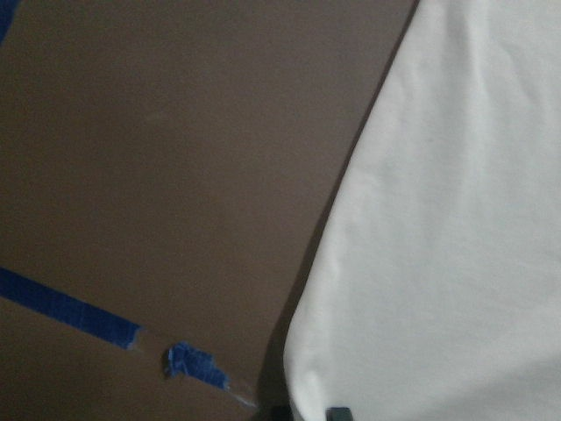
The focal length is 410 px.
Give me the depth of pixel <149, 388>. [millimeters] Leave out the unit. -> 149
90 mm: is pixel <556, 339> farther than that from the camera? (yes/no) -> yes
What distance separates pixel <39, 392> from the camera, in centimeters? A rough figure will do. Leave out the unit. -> 15
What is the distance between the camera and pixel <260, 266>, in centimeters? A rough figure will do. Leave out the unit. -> 15
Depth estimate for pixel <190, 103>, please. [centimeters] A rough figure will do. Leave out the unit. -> 15
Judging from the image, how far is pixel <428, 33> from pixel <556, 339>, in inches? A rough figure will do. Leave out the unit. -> 5
